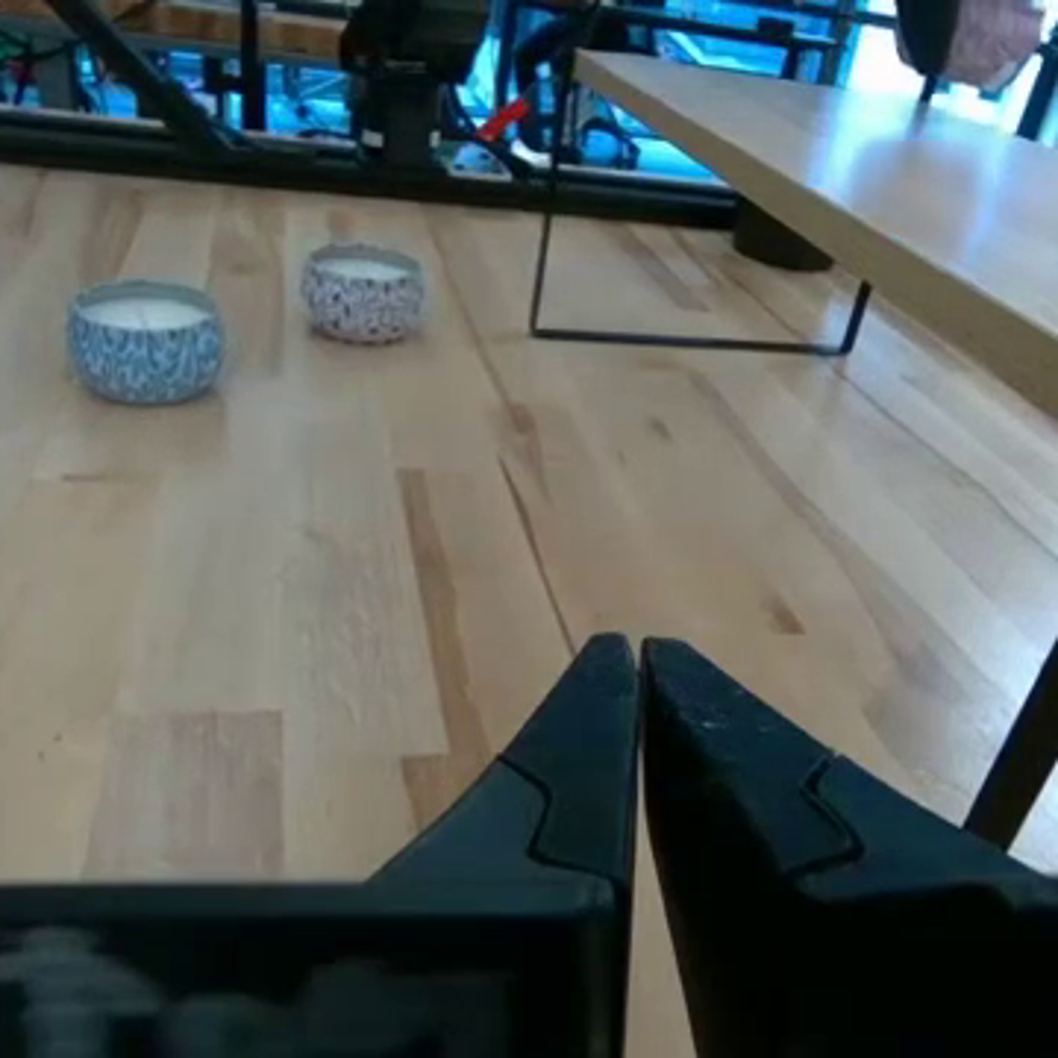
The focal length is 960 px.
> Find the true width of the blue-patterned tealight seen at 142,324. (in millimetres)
58 mm
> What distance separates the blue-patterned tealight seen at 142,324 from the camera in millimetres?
380 mm
